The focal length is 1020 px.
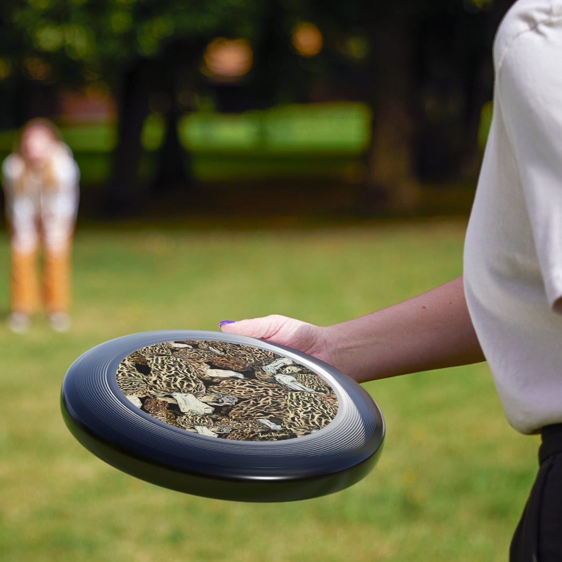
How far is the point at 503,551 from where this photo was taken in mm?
4899

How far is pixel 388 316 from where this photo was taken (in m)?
1.76

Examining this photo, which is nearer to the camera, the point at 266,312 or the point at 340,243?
the point at 266,312

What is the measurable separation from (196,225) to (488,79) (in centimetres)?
1328

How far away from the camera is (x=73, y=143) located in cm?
6283

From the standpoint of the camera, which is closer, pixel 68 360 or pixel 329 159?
pixel 68 360

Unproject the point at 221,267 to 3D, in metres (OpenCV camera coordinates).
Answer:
(-0.85, -0.19, 14.73)

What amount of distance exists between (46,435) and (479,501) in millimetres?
2925

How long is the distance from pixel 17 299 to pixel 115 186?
13.1 metres

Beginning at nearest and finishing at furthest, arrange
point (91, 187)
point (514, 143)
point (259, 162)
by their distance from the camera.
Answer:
point (514, 143) < point (91, 187) < point (259, 162)

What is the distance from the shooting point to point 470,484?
5.78 m

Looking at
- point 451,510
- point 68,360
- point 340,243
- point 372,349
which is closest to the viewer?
point 372,349

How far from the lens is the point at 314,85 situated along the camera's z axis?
2819 centimetres

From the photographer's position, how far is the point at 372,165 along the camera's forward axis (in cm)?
2088

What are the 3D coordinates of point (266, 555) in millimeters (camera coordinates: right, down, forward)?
(-68, 1305, 4906)

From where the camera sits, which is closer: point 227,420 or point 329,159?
point 227,420

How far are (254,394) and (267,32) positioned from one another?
72.9ft

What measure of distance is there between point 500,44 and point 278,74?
82.0 ft

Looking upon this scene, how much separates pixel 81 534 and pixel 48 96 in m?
52.5

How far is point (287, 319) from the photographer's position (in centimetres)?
189

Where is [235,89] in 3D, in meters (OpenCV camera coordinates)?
(-1.45, -6.08, 32.40)

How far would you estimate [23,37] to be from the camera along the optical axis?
60.2ft

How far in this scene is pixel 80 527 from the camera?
17.4 ft
